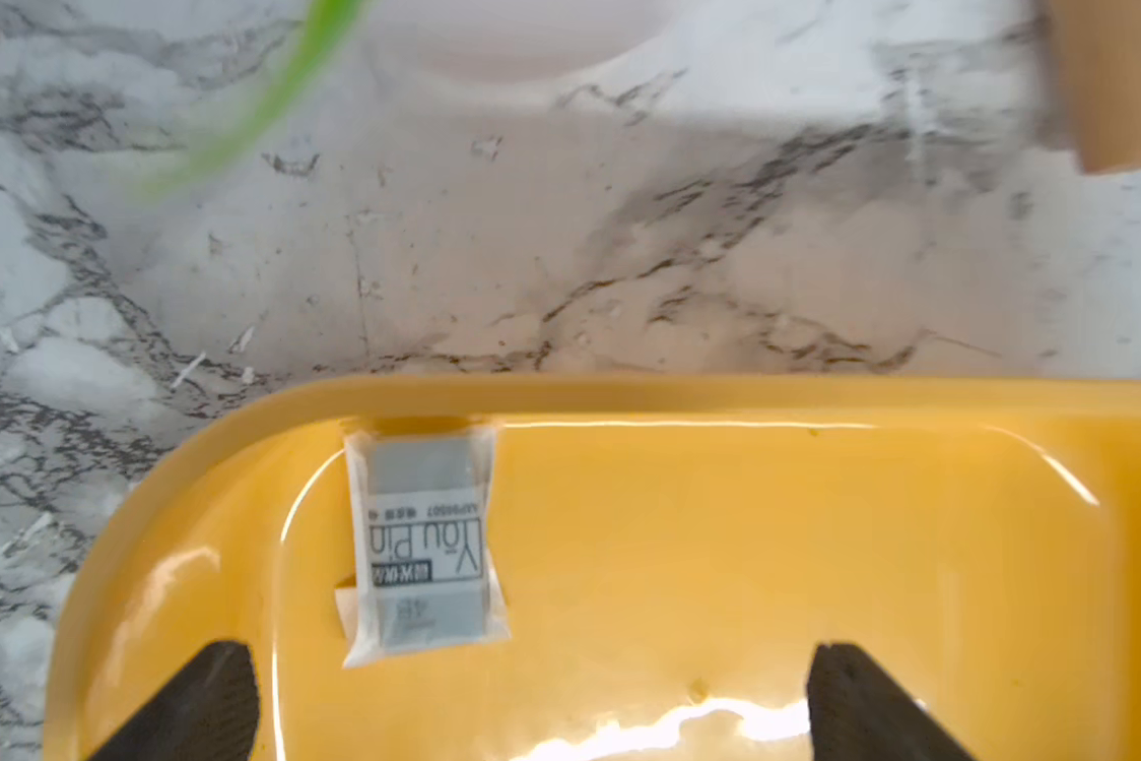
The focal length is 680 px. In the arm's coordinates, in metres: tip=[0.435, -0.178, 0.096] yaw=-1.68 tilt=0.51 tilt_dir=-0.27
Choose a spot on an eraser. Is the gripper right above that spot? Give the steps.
Eraser: at (425, 545)
Spot straight below the gripper: (499, 515)
Offset right in the picture ≈ -0.018 m
Offset up in the picture ≈ -0.005 m
Picture right, in the arm's axes = (cos(yaw), sin(yaw)) = (cos(-1.68), sin(-1.68)) = (-0.109, -0.994)
Picture up, in the arm's axes = (-sin(yaw), cos(yaw)) = (0.994, -0.109)
Move = offset right · picture right + offset up · picture up = -0.018 · (-0.109, -0.994) + (-0.005) · (0.994, -0.109) = (-0.003, 0.018) m
Target = tip + move = (0.435, -0.178) + (-0.003, 0.018) = (0.432, -0.160) m
Distance to move = √((-0.003)² + 0.018²) = 0.018 m
Lined up (within 0.02 m)? 0.018 < 0.02, so yes
